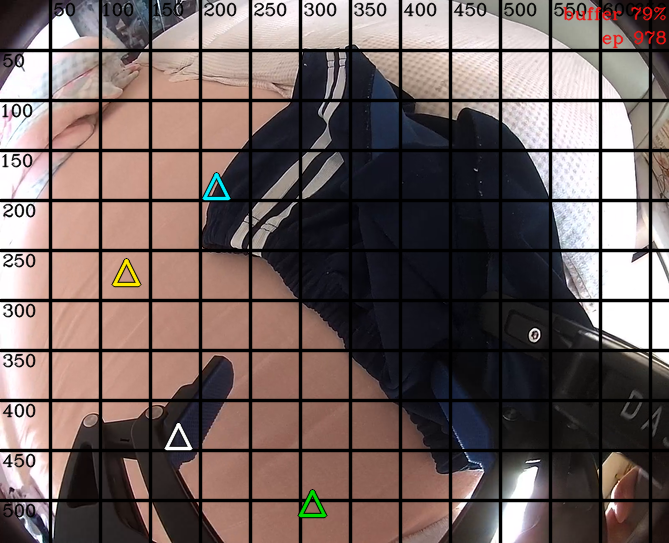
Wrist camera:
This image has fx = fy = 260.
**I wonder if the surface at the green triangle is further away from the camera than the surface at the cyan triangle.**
No.

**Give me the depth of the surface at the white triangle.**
6.2 centimeters.

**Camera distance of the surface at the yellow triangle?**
14.7 centimeters.

